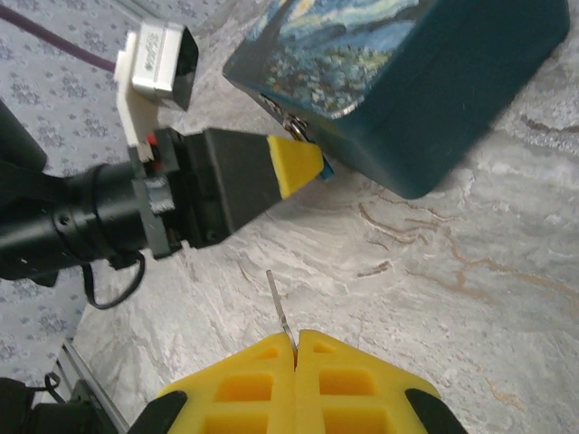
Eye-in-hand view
distance camera to the surface at x=27, y=342:
26.2 inches
distance camera to the key at x=280, y=304:
10.2 inches
distance camera to the surface at x=298, y=270:
10.4 inches
distance camera to the surface at x=138, y=400:
15.1 inches
distance camera to the surface at x=105, y=369:
19.1 inches
distance camera to the surface at x=16, y=391:
15.7 inches
